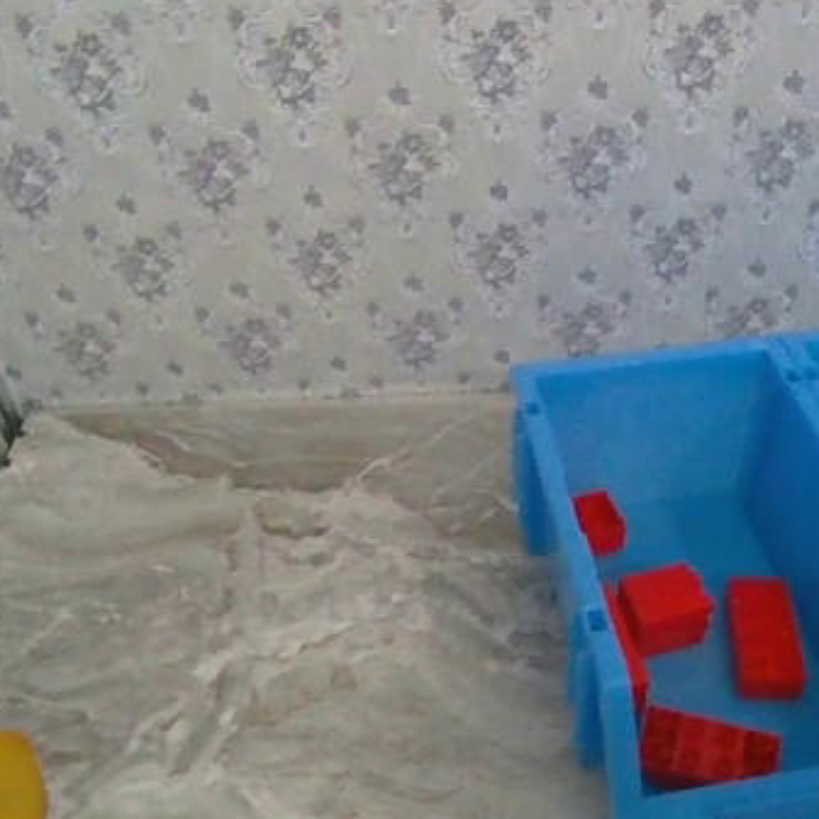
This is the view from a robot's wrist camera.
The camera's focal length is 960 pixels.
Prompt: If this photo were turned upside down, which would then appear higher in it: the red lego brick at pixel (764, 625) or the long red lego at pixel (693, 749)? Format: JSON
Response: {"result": "the long red lego"}

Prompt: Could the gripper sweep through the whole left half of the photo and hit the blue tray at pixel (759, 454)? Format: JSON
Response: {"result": "no"}

